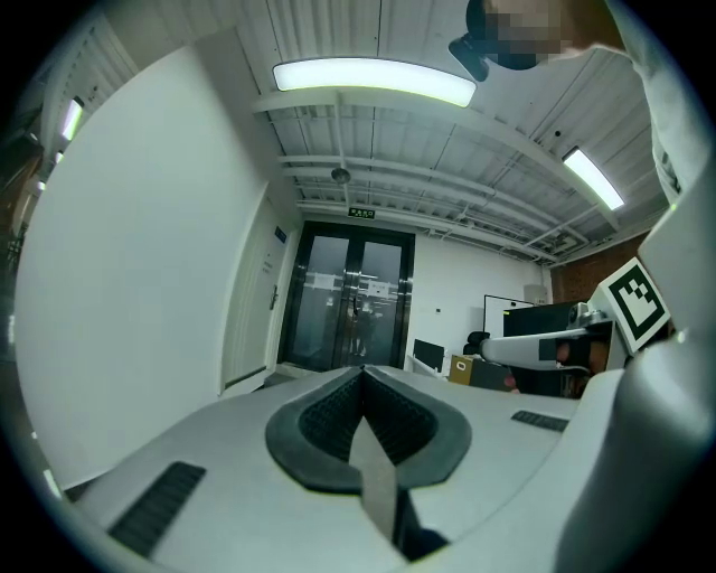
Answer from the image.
distance camera the surface at [290, 203]
~2.0 meters.
The surface at [377, 178] — depth?
~1.7 meters.
In this picture, how far from the camera is the surface at [392, 218]?
~2.3 meters.
quick q: the surface at [323, 238] under 1.4 meters from the cam? Yes or no?
No.
Need depth of the surface at [403, 237] from the camera.
~2.6 meters.
Estimate how far from the lens the surface at [313, 339] is.
~2.4 meters.
